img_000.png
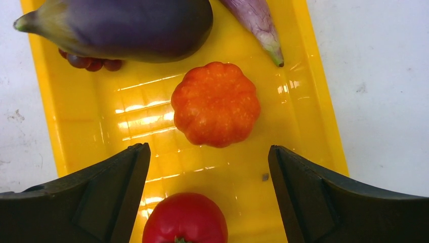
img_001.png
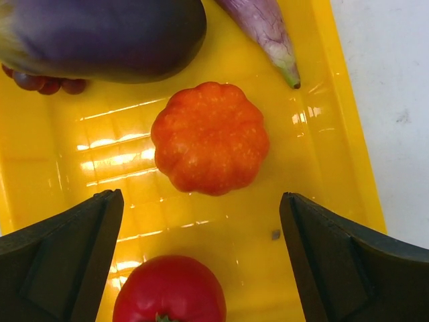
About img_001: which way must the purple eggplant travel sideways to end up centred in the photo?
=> Right
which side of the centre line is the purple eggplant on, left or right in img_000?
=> Left
